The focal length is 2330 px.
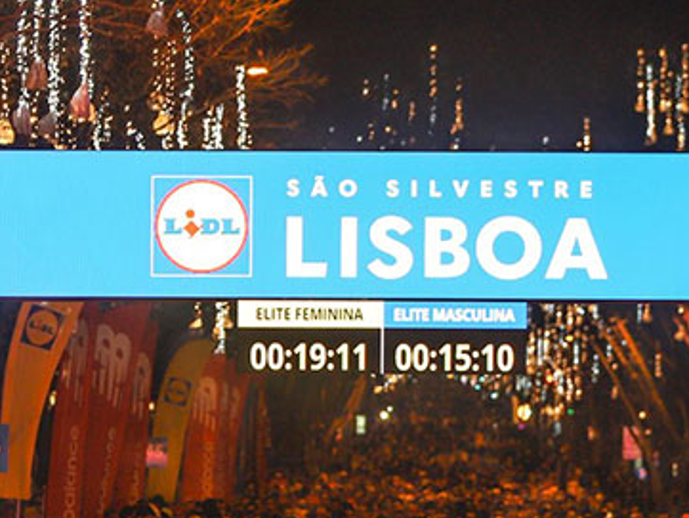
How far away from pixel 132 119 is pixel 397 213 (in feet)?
45.0

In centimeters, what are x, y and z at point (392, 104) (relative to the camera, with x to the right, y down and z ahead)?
(115, -374, 5633)

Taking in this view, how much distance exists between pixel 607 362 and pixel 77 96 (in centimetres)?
3591

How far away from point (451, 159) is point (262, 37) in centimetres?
1570

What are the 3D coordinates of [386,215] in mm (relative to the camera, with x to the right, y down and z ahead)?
(319, -333, 17672)

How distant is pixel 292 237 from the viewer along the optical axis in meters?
17.7

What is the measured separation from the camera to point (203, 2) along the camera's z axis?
1078 inches

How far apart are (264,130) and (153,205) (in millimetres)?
21424

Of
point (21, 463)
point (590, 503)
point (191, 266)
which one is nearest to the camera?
point (191, 266)

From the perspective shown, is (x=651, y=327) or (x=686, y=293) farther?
(x=651, y=327)

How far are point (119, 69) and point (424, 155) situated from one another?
12.6 metres

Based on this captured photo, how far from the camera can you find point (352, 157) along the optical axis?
1768 cm

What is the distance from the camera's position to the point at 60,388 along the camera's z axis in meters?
28.4

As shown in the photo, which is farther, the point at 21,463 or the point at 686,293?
the point at 21,463

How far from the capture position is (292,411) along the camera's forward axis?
72.7 meters

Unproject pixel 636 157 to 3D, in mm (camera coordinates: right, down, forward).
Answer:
(2225, -771, 17722)

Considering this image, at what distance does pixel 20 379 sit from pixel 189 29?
5.31 meters

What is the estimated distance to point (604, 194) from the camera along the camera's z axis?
17.7 m

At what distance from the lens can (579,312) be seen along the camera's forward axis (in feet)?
184

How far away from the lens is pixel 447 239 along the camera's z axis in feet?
57.9

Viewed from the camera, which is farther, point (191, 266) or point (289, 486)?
point (289, 486)

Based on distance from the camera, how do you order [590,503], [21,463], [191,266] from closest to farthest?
[191,266]
[21,463]
[590,503]

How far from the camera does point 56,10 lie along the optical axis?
2595 centimetres
